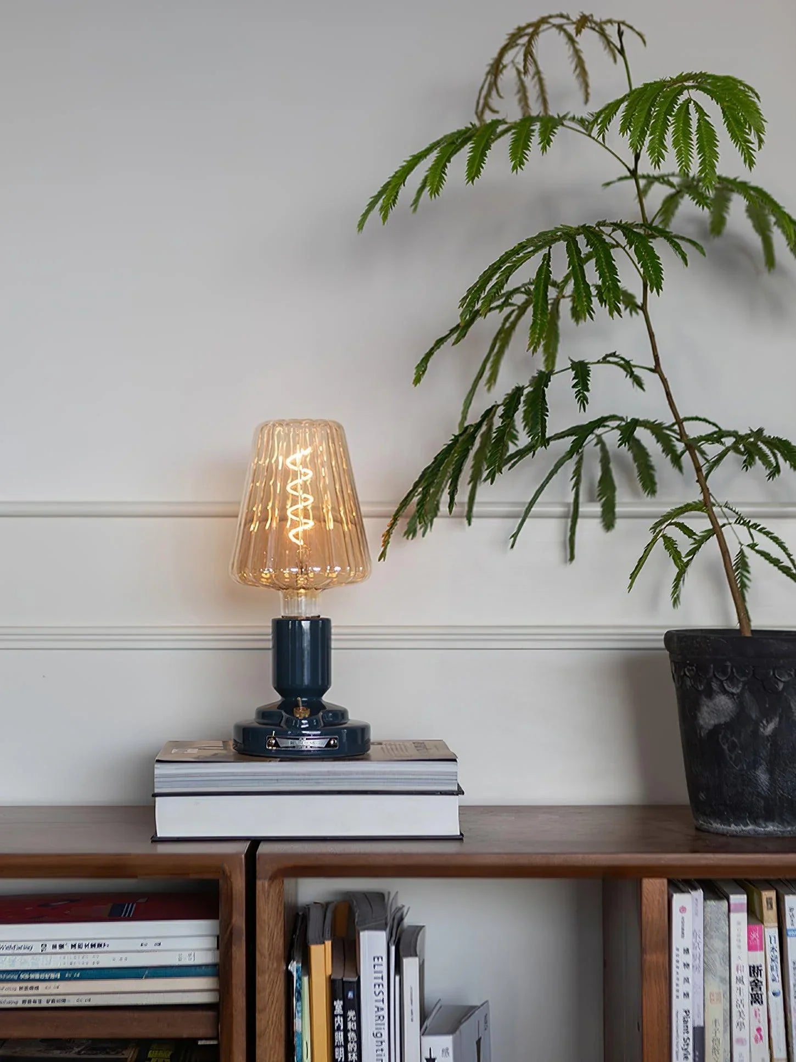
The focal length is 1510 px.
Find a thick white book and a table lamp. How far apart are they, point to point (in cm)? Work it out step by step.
Thick white book: pixel (310, 820), depth: about 117.8 cm
Table lamp: pixel (302, 567), depth: about 122.6 cm
Gap in the image plane: about 19.6 cm
Depth gap = 122.6 - 117.8 = 4.8 cm
Total distance = sqrt(gap in the image plane^2 + depth gap^2) = sqrt(19.6^2 + 4.8^2) = 20.2 cm
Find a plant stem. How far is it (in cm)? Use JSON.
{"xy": [688, 442], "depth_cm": 123.9}
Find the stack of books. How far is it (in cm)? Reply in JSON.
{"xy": [320, 788], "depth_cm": 117.9}
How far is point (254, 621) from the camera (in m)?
1.367
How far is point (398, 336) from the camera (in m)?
1.395
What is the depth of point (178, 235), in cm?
140.3
